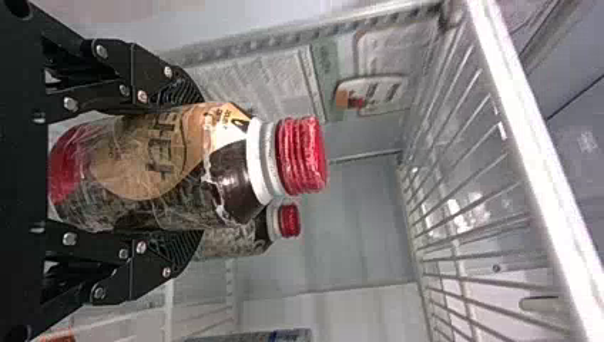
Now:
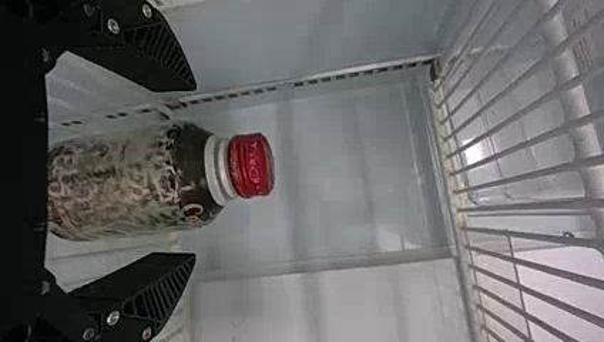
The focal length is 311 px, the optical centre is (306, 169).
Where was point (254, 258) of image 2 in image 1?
[280, 283]
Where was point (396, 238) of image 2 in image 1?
[378, 273]
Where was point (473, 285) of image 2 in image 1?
[429, 300]
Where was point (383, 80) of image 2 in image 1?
[368, 163]
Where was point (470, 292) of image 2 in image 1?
[427, 305]
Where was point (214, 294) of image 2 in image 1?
[252, 308]
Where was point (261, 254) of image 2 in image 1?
[285, 280]
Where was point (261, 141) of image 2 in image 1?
[294, 206]
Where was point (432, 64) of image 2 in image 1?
[398, 154]
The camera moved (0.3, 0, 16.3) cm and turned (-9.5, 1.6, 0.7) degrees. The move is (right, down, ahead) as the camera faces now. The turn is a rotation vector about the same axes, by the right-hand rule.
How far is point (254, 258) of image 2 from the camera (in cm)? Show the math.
Match in image 1: (280, 283)
Lens distortion: small
Corrected for the turn = (280, 283) rotated by (9.5, -1.6, -0.7) degrees = (274, 228)
Parallax in y = 228 - 258 = -30 px
Pixels from centre = 228 - 169 = 59 px
Depth = (focal length * move down - pixels from centre * move ahead) / parallax = (311 * 0 - 59 * 16.3) / (-30) = (0 - 961.7) / (-30) = -961.7 / (-30) = 32.1 cm
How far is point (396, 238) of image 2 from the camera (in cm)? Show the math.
Match in image 1: (378, 273)
Lens distortion: small
Corrected for the turn = (378, 273) rotated by (9.5, -1.6, -0.7) degrees = (367, 217)
Parallax in x = 367 - 396 = -29 px
Pixels from centre = 367 - 306 = 61 px
Depth = (focal length * move right - pixels from centre * move ahead) / parallax = (311 * 0.3 - 61 * 16.3) / (-29) = (93.3 - 994.3) / (-29) = -901 / (-29) = 31.1 cm
